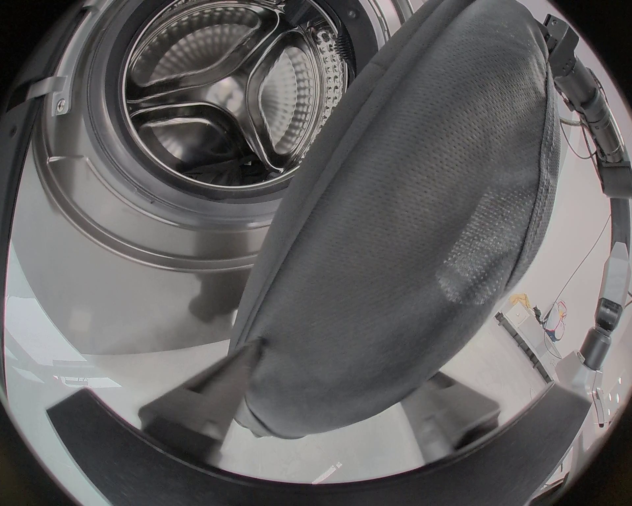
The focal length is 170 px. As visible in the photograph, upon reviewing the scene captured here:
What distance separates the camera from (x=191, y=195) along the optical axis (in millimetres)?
148

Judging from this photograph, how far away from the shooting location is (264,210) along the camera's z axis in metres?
0.197

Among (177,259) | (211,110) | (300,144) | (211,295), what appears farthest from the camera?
(300,144)

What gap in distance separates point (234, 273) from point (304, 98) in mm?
467

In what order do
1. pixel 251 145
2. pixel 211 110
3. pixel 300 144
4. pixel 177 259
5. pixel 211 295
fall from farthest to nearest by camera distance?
pixel 300 144, pixel 251 145, pixel 211 110, pixel 211 295, pixel 177 259

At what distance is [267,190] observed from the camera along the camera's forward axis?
240 millimetres

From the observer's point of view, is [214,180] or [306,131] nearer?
[214,180]

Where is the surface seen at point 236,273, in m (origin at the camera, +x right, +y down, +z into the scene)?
(-0.113, 0.030, 0.228)

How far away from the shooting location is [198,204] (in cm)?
15.0

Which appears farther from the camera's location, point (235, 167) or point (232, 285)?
point (235, 167)

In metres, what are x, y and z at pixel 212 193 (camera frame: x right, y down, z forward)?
(-0.136, -0.078, 0.197)

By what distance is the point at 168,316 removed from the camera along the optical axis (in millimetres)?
199

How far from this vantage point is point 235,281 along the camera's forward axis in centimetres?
23.5

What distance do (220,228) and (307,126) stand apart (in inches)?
16.61

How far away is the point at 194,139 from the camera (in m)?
0.297

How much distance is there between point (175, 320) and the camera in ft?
0.695

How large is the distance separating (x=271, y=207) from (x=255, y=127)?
30.5 cm

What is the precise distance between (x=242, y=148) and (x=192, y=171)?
0.454 ft

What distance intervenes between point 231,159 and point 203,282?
1.052ft

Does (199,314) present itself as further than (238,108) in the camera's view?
No

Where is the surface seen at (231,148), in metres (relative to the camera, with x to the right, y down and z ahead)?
(-0.208, -0.258, 0.356)

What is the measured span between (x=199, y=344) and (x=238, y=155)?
0.447 meters

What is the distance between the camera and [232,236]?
0.638 feet
